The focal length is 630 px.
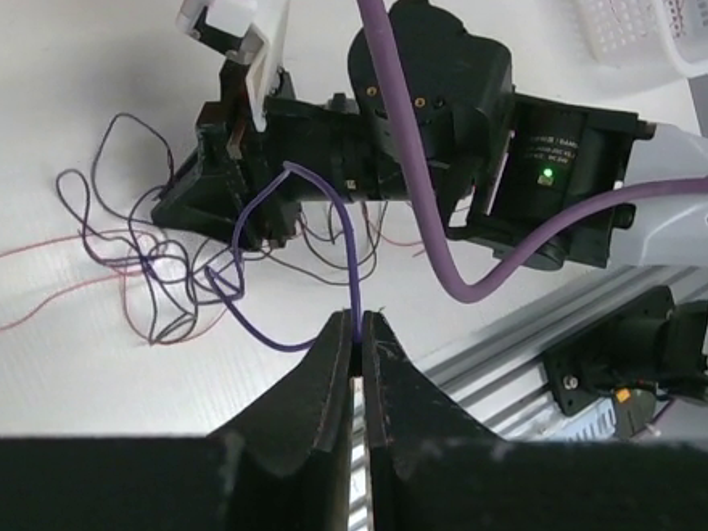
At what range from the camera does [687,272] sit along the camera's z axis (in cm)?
72.1

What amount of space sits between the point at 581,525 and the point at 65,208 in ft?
1.419

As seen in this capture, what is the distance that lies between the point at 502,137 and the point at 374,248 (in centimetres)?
23.5

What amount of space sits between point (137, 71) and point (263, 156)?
16.6 cm

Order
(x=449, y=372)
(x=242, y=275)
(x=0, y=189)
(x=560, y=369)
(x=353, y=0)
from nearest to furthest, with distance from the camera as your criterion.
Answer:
(x=0, y=189) → (x=242, y=275) → (x=353, y=0) → (x=449, y=372) → (x=560, y=369)

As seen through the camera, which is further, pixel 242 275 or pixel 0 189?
pixel 242 275

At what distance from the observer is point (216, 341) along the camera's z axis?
454 mm

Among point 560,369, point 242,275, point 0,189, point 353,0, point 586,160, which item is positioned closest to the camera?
point 586,160

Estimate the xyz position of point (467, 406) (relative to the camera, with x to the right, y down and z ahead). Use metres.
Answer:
(0.098, 0.127, 0.562)

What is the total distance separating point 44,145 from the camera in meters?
0.402

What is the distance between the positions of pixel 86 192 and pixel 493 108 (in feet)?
0.934

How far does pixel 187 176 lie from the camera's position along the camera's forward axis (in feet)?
1.246

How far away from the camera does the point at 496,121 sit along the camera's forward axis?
268mm

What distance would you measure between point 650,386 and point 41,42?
1.953ft

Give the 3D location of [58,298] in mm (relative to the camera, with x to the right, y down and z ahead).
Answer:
(-195, 22, 405)

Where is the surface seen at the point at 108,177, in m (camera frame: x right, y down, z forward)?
(-0.169, -0.059, 0.420)

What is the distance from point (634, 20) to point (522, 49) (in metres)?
0.107

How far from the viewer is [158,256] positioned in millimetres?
435

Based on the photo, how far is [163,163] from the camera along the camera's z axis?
1.438 ft

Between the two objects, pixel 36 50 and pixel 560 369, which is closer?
pixel 36 50

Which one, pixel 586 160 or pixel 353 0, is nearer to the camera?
pixel 586 160

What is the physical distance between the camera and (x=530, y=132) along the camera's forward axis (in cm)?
30.7

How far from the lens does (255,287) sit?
18.46 inches
